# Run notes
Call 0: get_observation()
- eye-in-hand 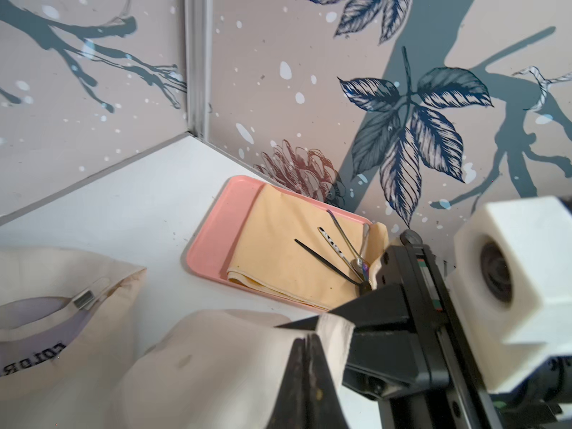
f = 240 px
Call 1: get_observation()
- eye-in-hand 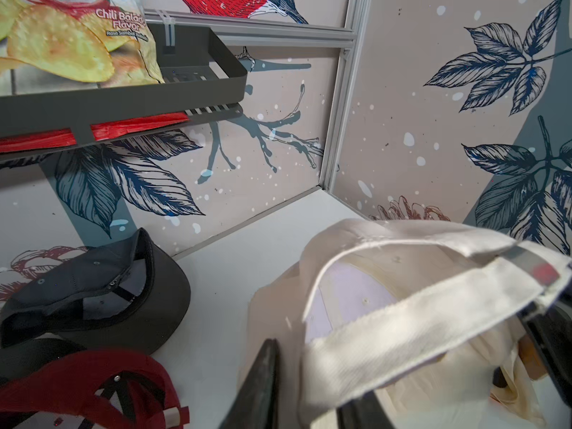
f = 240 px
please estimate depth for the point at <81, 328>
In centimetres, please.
Around 40 cm.
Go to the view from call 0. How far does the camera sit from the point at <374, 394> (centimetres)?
The point at <374, 394> sits about 14 cm away.
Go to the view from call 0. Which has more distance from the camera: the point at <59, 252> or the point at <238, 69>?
The point at <238, 69> lies farther out.
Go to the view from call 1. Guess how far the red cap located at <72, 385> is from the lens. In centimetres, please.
Around 26 cm.
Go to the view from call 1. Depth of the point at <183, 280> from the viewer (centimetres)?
It's about 46 cm away.
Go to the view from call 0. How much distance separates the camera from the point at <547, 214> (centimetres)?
6 cm or so.
